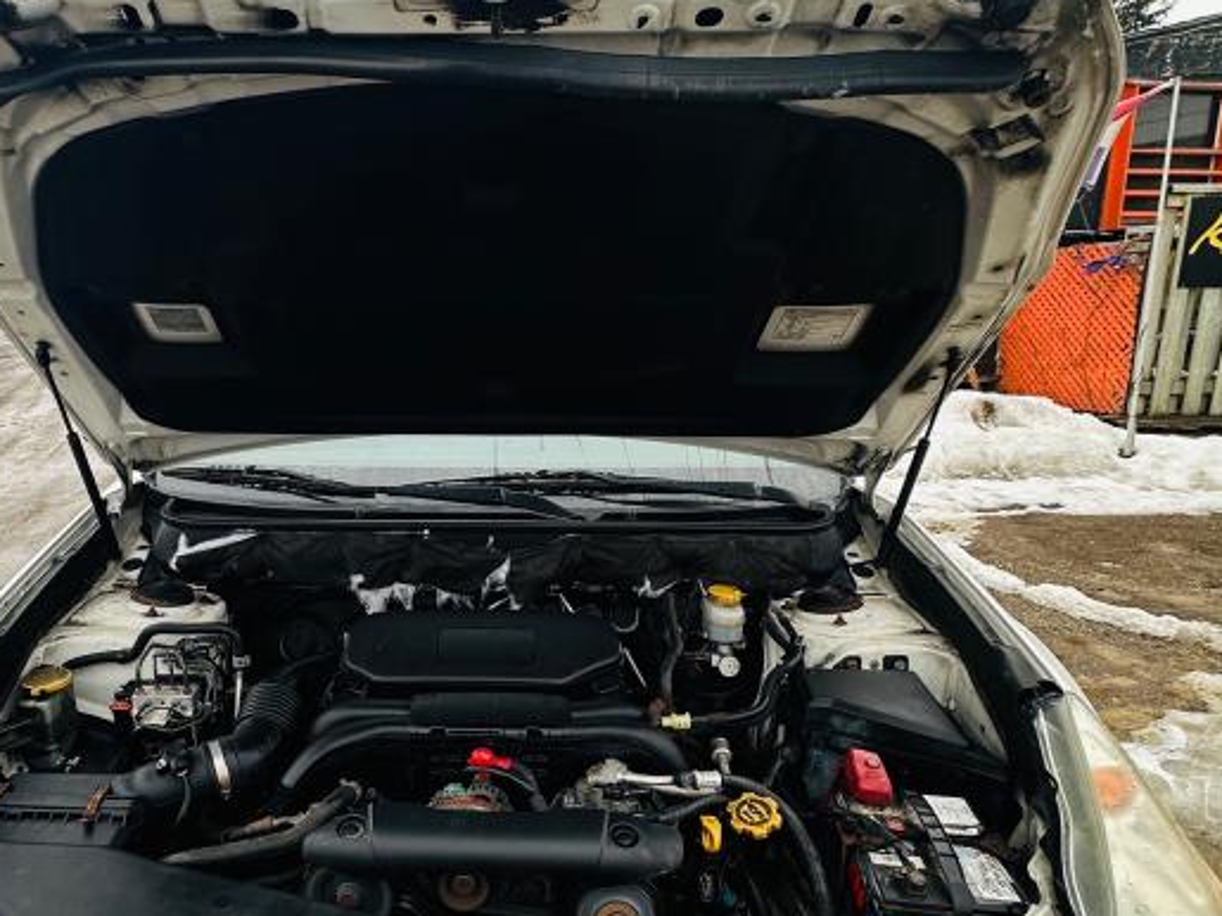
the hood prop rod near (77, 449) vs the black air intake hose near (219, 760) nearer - The black air intake hose.
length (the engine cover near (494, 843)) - 0.4 m.
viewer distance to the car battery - 1.3 m.
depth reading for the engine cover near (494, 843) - 1.3 m.
